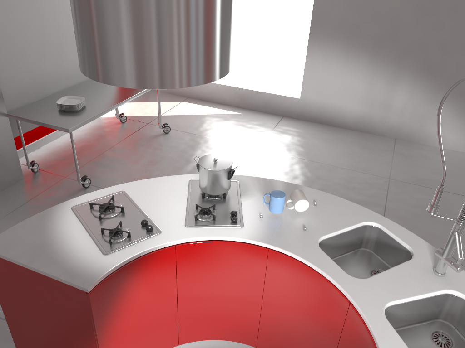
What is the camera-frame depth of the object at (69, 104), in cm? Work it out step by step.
Edges: (56, 102), (84, 105)
Actual span parallel to the image plane ≈ 26.2 cm
Span in pixels = sqrt((84 - 56)^2 + (105 - 102)^2) = 28 px
Focal length ≈ 400 px
Distance from the camera = focal length * actual span / span in pixels = 400 * 26.2 / 28 = 374.3 cm
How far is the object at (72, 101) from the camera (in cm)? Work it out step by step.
Edges: (56, 100), (84, 100)
Actual span parallel to the image plane ≈ 26.0 cm
Span in pixels = 84 - 56 = 28 px
Distance from the camera = focal length * actual span / span in pixels = 400 * 26.0 / 28 = 371.4 cm
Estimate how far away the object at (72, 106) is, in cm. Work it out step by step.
Edges: (57, 107), (84, 105)
Actual span parallel to the image plane ≈ 25.8 cm
Span in pixels = sqrt((84 - 57)^2 + (107 - 105)^2) = 27 px
Distance from the camera = focal length * actual span / span in pixels = 400 * 25.8 / 27 = 382.2 cm
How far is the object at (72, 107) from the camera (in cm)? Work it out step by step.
Edges: (57, 108), (84, 106)
Actual span parallel to the image plane ≈ 25.6 cm
Span in pixels = sqrt((84 - 57)^2 + (108 - 106)^2) = 27 px
Distance from the camera = focal length * actual span / span in pixels = 400 * 25.6 / 27 = 379.3 cm
